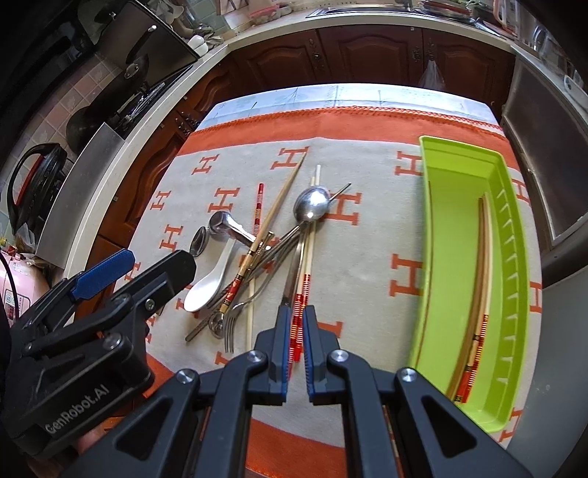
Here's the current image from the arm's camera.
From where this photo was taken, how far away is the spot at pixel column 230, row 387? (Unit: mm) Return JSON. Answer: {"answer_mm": 61}
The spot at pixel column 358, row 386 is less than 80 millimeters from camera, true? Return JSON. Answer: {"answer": true}
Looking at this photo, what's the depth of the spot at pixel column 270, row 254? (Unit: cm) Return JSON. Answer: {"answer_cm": 24.8}
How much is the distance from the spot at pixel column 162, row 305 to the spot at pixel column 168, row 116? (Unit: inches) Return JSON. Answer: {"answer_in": 24.6}
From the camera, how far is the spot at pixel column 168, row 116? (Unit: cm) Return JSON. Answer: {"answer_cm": 46.8}
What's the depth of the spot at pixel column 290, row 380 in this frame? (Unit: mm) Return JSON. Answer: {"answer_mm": 199}
